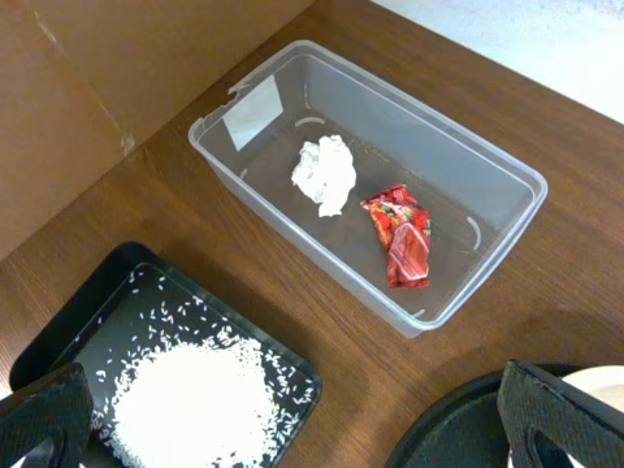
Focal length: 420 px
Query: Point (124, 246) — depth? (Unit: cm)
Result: Approx. 45.2 centimetres.
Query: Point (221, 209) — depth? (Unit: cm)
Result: Approx. 51.0 centimetres.
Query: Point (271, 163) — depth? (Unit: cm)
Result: Approx. 53.2 centimetres.
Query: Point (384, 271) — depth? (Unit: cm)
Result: Approx. 45.8 centimetres.
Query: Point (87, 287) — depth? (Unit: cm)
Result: Approx. 43.8 centimetres.
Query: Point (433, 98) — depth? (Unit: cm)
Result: Approx. 56.5 centimetres.
